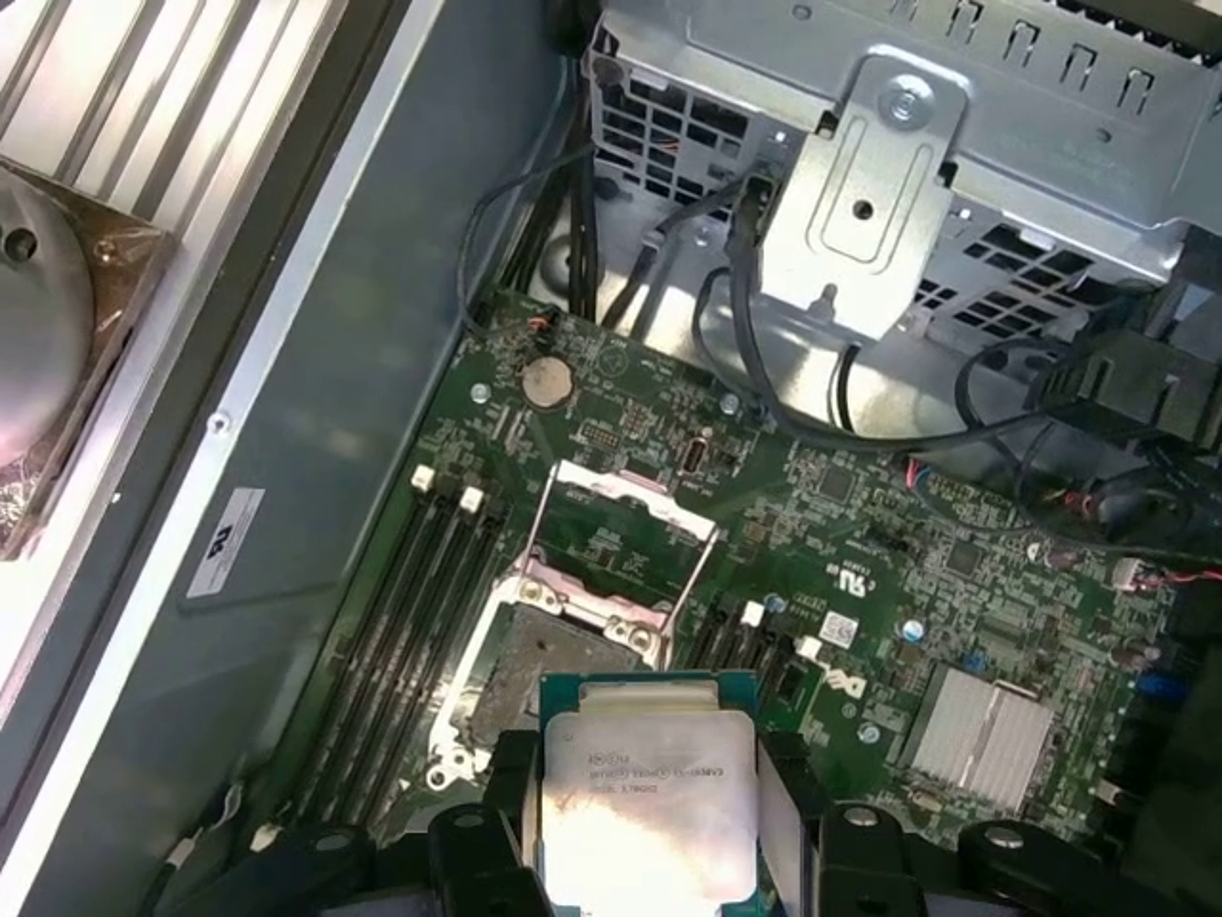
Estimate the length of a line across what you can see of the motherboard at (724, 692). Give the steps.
Actual size ≈ 29.9 cm
Edges: (369, 543), (1072, 838)
Apparent size = √((1072 − 369)² + (838 − 543)²) = 762 px
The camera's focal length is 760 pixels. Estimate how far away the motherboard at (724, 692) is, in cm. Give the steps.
Depth = focal length × actual size ÷ apparent size = 760 × 29.9 ÷ 762 = 29.8 cm
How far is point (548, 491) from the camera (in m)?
0.30
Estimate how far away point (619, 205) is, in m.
0.33
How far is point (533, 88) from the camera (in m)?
0.27
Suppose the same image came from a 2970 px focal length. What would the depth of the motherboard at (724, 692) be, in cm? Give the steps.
Depth = focal length × actual size ÷ apparent size = 2970 × 29.9 ÷ 762 = 116.5 cm
